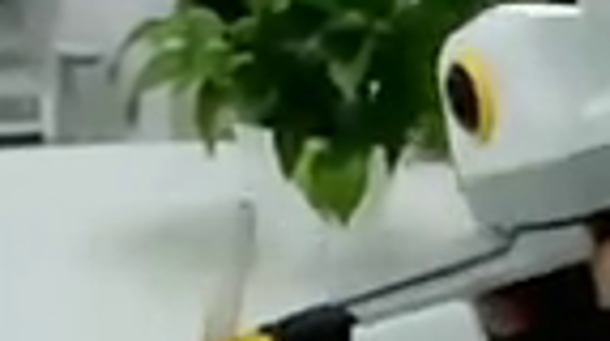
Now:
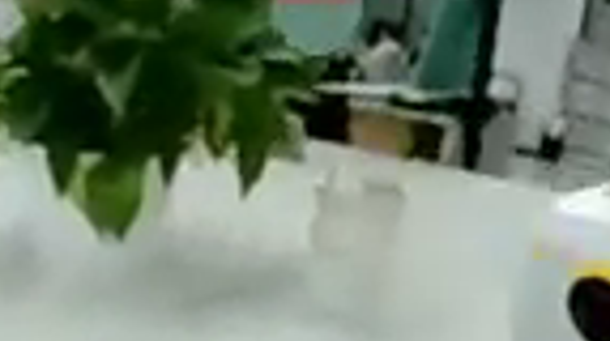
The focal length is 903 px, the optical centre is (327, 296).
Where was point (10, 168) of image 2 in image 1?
[235, 150]
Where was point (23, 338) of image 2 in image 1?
[243, 308]
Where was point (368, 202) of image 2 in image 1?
hidden
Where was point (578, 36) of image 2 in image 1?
out of view
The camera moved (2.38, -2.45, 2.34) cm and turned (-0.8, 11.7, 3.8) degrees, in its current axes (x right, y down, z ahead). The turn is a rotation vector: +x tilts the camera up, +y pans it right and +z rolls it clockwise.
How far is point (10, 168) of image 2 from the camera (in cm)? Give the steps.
In image 1: (235, 150)
Lens distortion: too large to triangulate
Estimated depth ≈ 128.1 cm
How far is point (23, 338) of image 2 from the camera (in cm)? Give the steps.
In image 1: (243, 308)
Lens distortion: too large to triangulate
Estimated depth ≈ 68.5 cm
